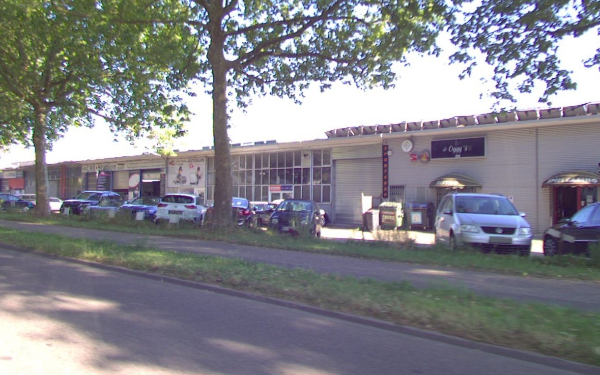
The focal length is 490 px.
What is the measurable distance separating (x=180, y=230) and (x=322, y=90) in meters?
7.22

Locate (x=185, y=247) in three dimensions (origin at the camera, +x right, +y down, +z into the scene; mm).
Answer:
(-3106, 1606, 13525)

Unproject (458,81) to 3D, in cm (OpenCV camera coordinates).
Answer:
(399, -257, 1214)

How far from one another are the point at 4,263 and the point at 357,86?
40.1 ft

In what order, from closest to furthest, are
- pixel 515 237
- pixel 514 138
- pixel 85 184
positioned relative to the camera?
pixel 515 237
pixel 514 138
pixel 85 184

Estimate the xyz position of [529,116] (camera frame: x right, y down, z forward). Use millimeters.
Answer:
(11207, -3367, 23543)

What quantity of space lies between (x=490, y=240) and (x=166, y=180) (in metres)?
36.9

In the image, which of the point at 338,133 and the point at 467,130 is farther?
the point at 338,133

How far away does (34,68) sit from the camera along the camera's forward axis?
83.9 ft

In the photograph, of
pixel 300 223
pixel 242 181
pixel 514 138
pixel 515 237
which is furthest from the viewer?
pixel 242 181

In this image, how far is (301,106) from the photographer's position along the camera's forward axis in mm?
20262

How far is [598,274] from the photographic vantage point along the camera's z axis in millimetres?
8650

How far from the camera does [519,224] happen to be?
10.9m

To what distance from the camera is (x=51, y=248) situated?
41.8 ft

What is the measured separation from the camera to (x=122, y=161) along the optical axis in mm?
47900

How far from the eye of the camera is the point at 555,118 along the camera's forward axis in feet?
75.4

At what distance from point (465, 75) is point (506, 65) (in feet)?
3.20

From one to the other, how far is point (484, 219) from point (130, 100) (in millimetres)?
24505

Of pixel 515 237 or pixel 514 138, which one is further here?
pixel 514 138

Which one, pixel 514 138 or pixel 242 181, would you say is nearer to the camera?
pixel 514 138

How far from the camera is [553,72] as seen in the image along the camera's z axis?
38.8 ft

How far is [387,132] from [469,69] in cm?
1705

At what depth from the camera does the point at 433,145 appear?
2593 cm
